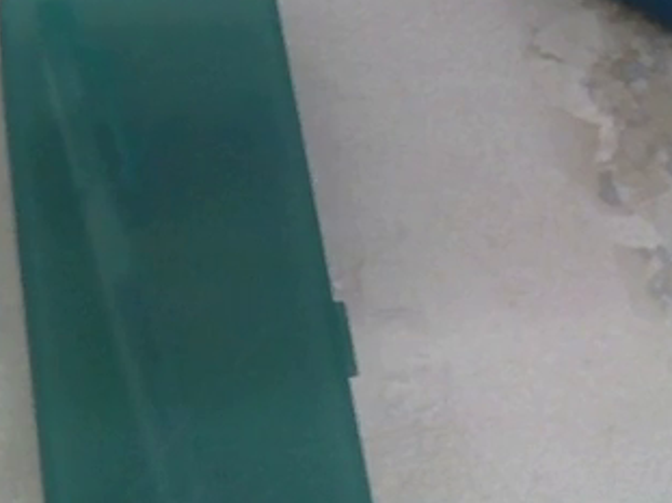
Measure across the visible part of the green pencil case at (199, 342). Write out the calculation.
Physical size ≈ 7.0 cm
Opposite edges: (31, 361), (347, 327)
Size in pixels = √((347 − 31)² + (361 − 327)²) = 318 px
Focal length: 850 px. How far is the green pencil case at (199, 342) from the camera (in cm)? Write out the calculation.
Depth = focal length × physical size / size in pixels = 850 × 7.0 / 318 = 18.7 cm
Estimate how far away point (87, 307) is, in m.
0.19
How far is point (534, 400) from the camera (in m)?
0.23
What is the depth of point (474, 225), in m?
0.24
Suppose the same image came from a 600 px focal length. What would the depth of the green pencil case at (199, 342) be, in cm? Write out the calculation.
Depth = focal length × physical size / size in pixels = 600 × 7.0 / 318 = 13.2 cm
